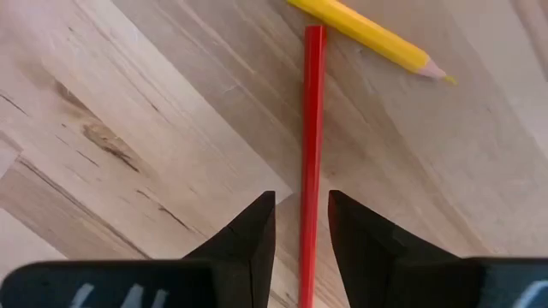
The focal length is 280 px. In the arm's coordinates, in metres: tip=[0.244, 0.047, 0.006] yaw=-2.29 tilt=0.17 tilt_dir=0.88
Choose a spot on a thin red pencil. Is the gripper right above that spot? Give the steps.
Thin red pencil: at (312, 145)
Spot straight below the gripper: (308, 187)
Error right in the image ≈ 0.001 m
Error up in the image ≈ 0.019 m
Image right, in the arm's axes = (cos(yaw), sin(yaw)) = (cos(-2.29), sin(-2.29)) = (-0.659, -0.752)
Image up, in the arm's axes = (-sin(yaw), cos(yaw)) = (0.752, -0.659)
Move = error right · image right + error up · image up = 0.001 · (-0.659, -0.752) + 0.019 · (0.752, -0.659) = (0.014, -0.013) m
New position = tip + move = (0.244, 0.047) + (0.014, -0.013) = (0.258, 0.034) m
Length of the move = √(0.014² + (-0.013)²) = 0.019 m
Lined up (within 0.02 m)? 0.019 < 0.02, so yes
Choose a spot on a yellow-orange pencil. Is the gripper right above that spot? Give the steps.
Yellow-orange pencil: at (370, 37)
Spot straight below the gripper: (308, 187)
Error right in the image ≈ 0.019 m
Error up in the image ≈ 0.060 m
Image right, in the arm's axes = (cos(yaw), sin(yaw)) = (cos(-2.29), sin(-2.29)) = (-0.659, -0.752)
Image up, in the arm's axes = (-sin(yaw), cos(yaw)) = (0.752, -0.659)
Move = error right · image right + error up · image up = 0.019 · (-0.659, -0.752) + 0.060 · (0.752, -0.659) = (0.033, -0.054) m
New position = tip + move = (0.244, 0.047) + (0.033, -0.054) = (0.277, -0.007) m
Length of the move = √(0.033² + (-0.054)²) = 0.063 m
Lined up (within 0.02 m)? 0.063 ≥ 0.02, so no
